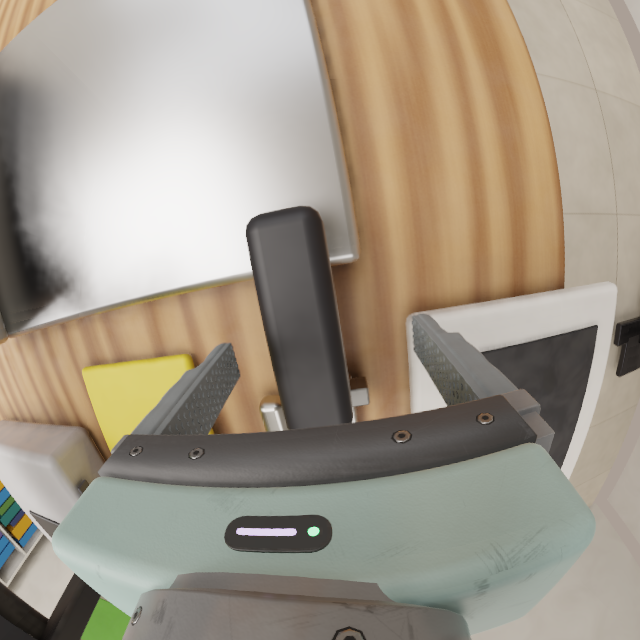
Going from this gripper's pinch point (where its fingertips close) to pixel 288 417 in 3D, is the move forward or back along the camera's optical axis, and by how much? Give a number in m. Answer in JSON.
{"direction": "forward", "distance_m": 0.020}

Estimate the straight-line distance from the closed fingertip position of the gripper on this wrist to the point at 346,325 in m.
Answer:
0.08

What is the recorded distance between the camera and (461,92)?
0.20 metres

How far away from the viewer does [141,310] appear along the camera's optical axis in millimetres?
266

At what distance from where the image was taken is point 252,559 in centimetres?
3.8

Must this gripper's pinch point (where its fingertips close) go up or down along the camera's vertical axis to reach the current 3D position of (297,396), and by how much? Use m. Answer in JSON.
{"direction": "down", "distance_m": 0.034}

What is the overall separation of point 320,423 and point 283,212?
0.14 m

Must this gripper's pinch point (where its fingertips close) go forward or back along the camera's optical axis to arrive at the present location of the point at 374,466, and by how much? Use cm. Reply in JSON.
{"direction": "back", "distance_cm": 12.8}

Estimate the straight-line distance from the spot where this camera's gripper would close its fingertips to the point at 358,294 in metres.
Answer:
0.09

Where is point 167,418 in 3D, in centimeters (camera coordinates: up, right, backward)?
(-3.9, -6.0, -10.7)

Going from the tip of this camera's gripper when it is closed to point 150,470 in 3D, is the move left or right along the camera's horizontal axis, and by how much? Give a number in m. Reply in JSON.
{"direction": "left", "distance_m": 0.044}

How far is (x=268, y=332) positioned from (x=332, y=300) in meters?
0.04

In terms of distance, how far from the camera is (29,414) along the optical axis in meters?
0.33

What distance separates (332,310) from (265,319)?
0.04 meters

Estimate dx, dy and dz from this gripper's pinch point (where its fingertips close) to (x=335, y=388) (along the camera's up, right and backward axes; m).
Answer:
(-0.028, 0.009, -0.012)

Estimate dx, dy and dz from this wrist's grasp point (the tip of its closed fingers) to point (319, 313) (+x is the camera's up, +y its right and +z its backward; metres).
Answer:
(0.021, -0.002, 0.000)

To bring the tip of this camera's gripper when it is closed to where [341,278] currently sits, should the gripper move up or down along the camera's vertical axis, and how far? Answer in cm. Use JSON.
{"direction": "up", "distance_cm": 5.1}

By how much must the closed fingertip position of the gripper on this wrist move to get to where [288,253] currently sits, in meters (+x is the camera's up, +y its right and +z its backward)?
(0.056, -0.020, 0.007)

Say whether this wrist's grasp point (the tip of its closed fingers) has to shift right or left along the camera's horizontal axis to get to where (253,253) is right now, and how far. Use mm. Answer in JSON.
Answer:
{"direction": "left", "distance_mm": 42}

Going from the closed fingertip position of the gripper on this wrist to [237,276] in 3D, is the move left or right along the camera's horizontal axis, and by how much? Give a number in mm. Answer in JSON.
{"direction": "left", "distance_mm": 67}
